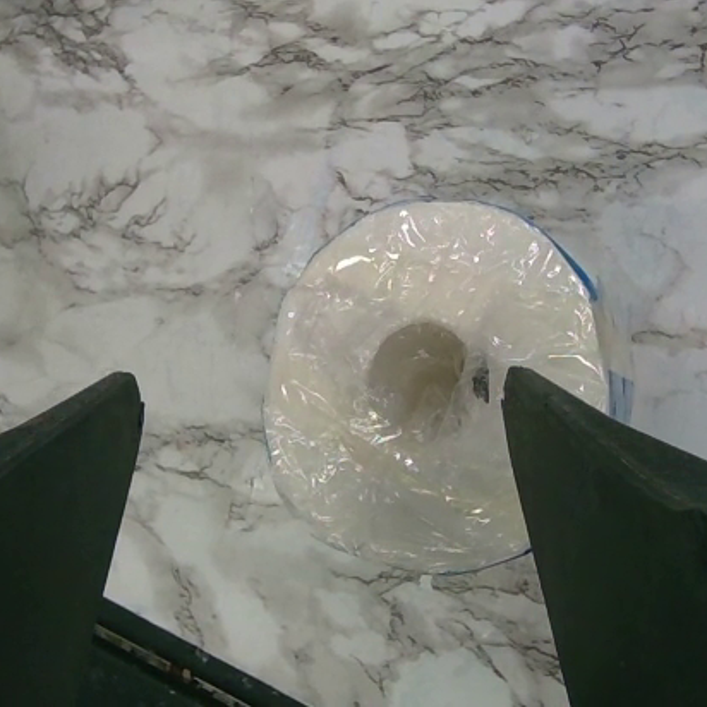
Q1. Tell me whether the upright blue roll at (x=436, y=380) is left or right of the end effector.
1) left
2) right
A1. 2

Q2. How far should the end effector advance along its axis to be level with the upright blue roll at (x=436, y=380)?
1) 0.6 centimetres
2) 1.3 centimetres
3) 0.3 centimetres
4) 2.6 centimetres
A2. 4

